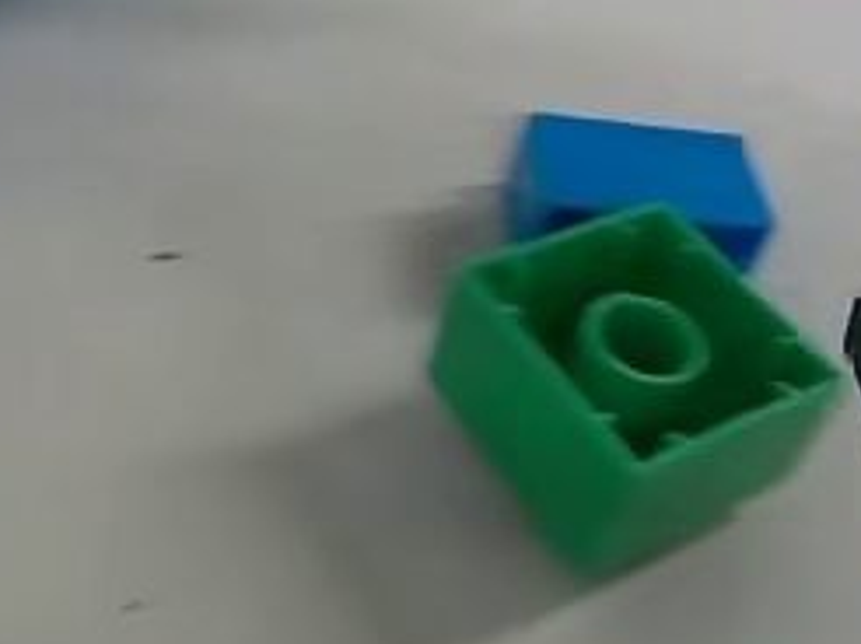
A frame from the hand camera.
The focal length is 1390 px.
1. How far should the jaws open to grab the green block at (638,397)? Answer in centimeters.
3.4 centimeters
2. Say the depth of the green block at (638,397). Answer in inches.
5.7 inches
